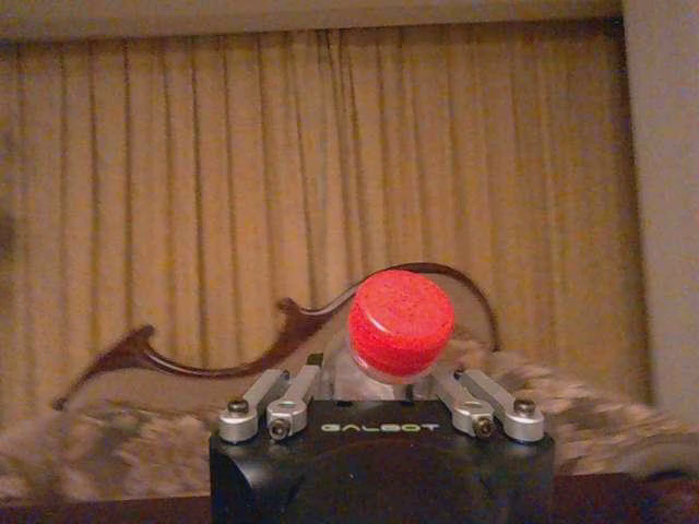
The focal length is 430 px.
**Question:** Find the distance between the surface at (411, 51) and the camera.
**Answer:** Estimated at 2.24 metres.

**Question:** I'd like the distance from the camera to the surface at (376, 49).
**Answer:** Somewhere near 2.24 metres.

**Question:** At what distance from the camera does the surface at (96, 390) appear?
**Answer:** Looks like 1.56 metres.

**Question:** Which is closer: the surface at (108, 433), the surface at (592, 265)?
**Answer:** That's the surface at (108, 433).

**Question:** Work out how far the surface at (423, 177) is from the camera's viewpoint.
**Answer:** 2.22 metres, roughly.

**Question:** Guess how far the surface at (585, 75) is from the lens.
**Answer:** It's roughly 2.26 metres from the lens.

